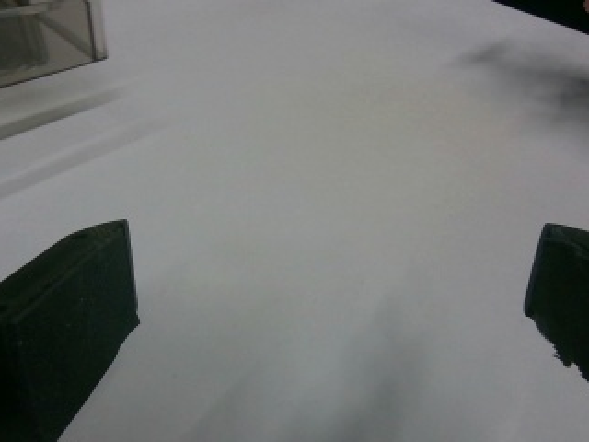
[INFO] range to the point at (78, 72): 10 in
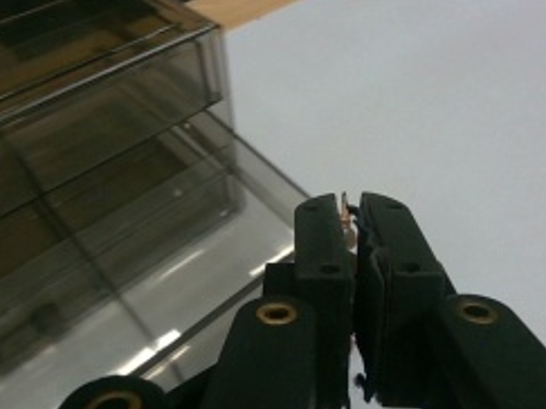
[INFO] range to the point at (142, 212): 8 in
